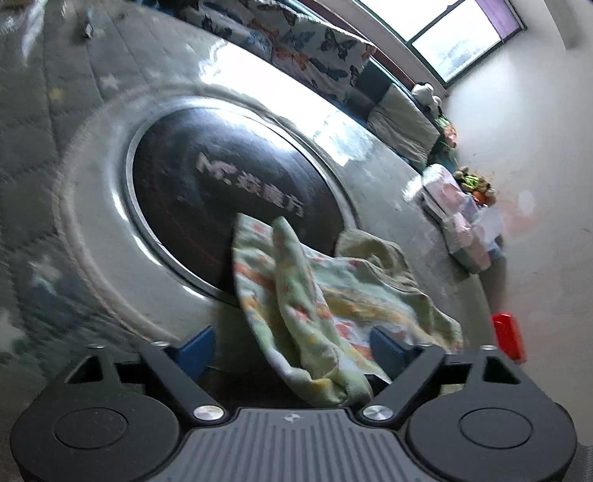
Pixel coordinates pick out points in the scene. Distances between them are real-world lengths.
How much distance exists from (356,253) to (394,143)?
1.87 m

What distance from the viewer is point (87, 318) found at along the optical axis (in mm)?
119

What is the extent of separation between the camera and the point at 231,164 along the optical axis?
0.26m

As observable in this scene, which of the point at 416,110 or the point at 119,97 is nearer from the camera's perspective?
the point at 119,97

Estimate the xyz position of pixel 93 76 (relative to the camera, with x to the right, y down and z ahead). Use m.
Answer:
(-0.197, -0.166, 0.198)

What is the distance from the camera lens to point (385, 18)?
6.747 feet

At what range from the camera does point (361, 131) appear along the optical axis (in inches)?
22.16

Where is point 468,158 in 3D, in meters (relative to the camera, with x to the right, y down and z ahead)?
(1.495, -0.744, 2.149)

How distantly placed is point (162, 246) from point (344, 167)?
0.30 metres

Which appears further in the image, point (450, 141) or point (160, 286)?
point (450, 141)

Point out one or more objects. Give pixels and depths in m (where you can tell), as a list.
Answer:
- window (448, 24)
- butterfly-print cushions (292, 35): 1.450 m

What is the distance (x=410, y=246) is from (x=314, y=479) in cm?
41.0

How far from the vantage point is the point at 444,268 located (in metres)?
0.47

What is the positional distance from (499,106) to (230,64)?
2.69 meters

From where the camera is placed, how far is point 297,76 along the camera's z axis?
60.63 inches

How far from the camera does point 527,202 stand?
1582 mm

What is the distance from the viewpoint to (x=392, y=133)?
189.0 centimetres

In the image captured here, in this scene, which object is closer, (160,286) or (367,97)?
(160,286)
